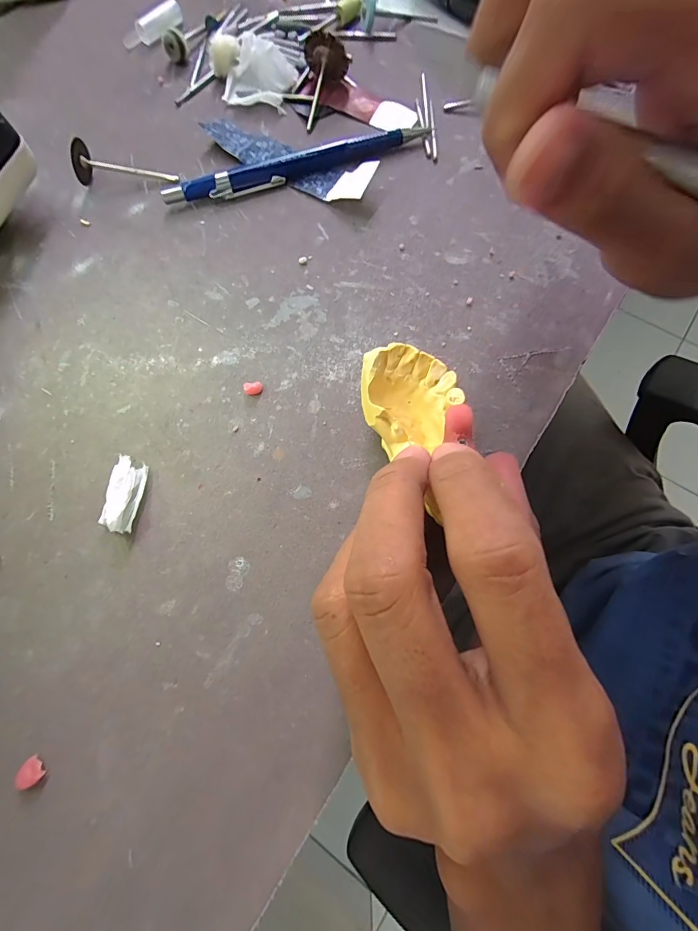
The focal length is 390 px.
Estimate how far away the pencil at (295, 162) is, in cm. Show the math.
Edge pixels: (163, 200), (429, 132)
Physical span parallel to the image plane ≈ 13.6 cm
Span in pixels = sqrt((429 - 163)^2 + (200 - 132)^2) = 275 px
Distance = focal length * physical span / span in pixels = 390 * 13.6 / 275 = 19.3 cm
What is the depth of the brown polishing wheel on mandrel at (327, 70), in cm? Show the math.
Edge pixels: (306, 37), (310, 133)
Physical span parallel to the image plane ≈ 5.0 cm
Span in pixels = sqrt((310 - 306)^2 + (133 - 37)^2) = 96 px
Distance = focal length * physical span / span in pixels = 390 * 5.0 / 96 = 20.3 cm
